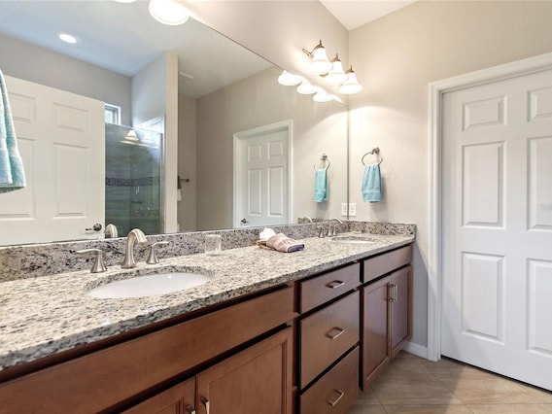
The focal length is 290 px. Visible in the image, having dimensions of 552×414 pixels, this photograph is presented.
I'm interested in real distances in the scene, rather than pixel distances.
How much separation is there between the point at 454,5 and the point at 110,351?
2.69 m

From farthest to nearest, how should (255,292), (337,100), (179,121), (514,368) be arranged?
(337,100) > (514,368) > (179,121) > (255,292)

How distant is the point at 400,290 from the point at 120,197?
5.87 feet

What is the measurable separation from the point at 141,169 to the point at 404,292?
72.9 inches

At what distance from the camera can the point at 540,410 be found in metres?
1.60

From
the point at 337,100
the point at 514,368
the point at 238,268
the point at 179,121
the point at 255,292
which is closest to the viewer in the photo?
the point at 255,292

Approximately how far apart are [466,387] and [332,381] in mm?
1074

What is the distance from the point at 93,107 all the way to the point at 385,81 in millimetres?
2095

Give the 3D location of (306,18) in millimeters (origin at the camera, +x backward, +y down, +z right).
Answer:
(-2075, -1354, 216)

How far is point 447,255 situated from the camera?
2.10m

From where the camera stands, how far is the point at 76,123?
1.04 metres

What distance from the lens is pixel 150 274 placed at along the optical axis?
1030 mm

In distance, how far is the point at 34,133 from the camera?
935mm

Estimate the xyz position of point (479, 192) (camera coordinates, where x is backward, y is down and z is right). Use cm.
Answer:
(-197, -9, 135)

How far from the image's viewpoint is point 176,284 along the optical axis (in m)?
1.06

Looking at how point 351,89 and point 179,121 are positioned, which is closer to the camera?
point 179,121

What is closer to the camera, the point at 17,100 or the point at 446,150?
the point at 17,100

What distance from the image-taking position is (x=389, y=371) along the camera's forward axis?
6.32 ft

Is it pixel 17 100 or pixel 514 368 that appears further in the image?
pixel 514 368

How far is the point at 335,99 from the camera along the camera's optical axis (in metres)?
2.41

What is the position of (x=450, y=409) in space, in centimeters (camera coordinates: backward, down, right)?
(-159, 109, 94)

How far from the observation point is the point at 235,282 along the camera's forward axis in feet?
2.90

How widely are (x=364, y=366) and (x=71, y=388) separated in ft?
4.65
